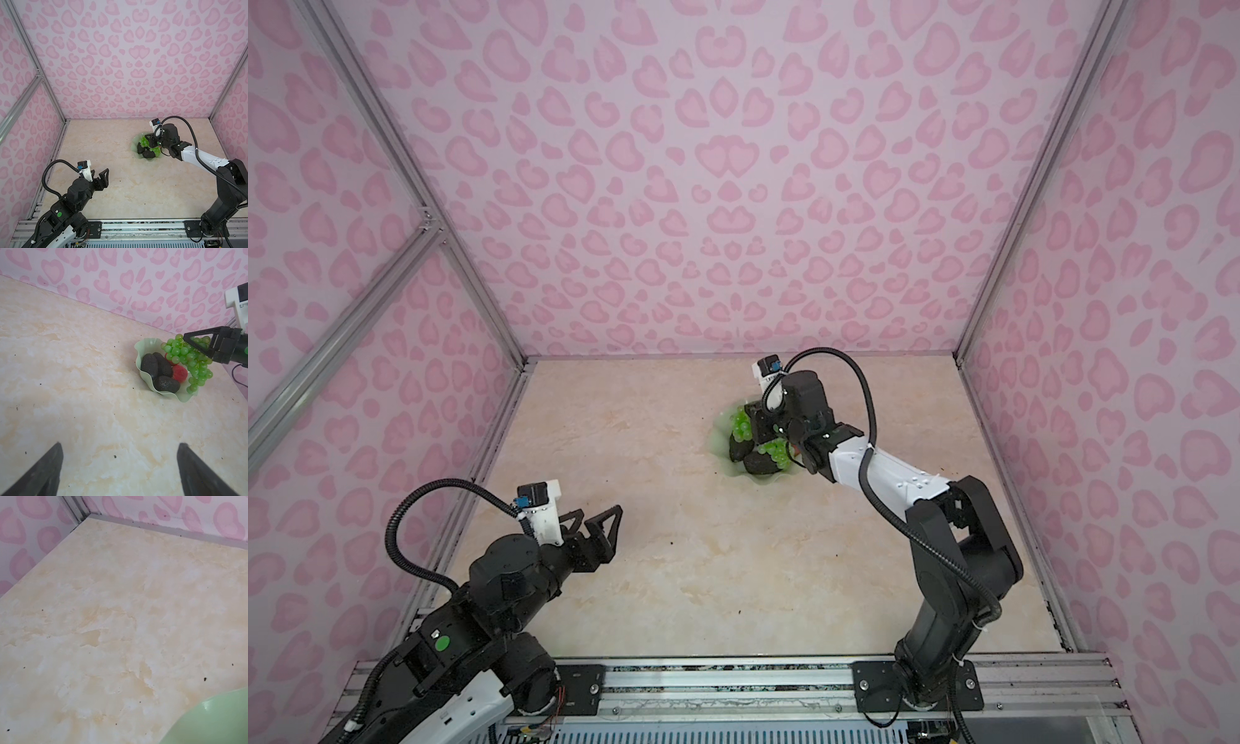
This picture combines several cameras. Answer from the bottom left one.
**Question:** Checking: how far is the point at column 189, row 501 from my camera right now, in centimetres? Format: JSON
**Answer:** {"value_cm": 46.8}

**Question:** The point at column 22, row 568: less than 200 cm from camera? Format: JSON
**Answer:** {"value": true}

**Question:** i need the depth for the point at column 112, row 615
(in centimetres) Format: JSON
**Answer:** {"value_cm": 43.7}

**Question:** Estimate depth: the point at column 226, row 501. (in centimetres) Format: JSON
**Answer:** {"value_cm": 41.0}

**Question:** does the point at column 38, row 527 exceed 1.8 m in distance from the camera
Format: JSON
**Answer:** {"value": false}

